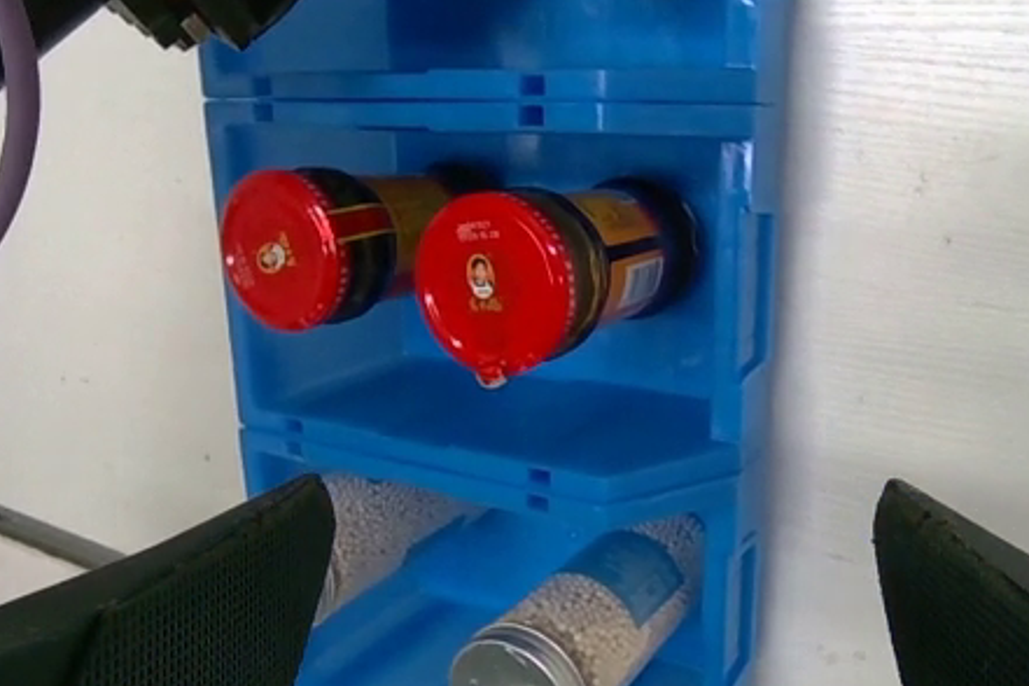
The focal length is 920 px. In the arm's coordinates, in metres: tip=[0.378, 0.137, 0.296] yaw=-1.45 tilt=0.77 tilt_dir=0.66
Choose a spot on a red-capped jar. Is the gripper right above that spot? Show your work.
Red-capped jar: at (320, 241)
Spot straight below the gripper: (919, 290)
Offset right in the image ≈ -0.203 m
Offset up in the image ≈ 0.022 m
Image right, in the arm's axes = (cos(yaw), sin(yaw)) = (cos(-1.45), sin(-1.45)) = (0.121, -0.993)
Image up, in the arm's axes = (-sin(yaw), cos(yaw)) = (0.993, 0.121)
Move = offset right · image right + offset up · image up = -0.203 · (0.121, -0.993) + 0.022 · (0.993, 0.121) = (-0.003, 0.204) m
Target = tip + move = (0.378, 0.137) + (-0.003, 0.204) = (0.375, 0.341) m
Length of the move = √((-0.003)² + 0.204²) = 0.204 m
Lined up (within 0.02 m)? 0.204 ≥ 0.02, so no
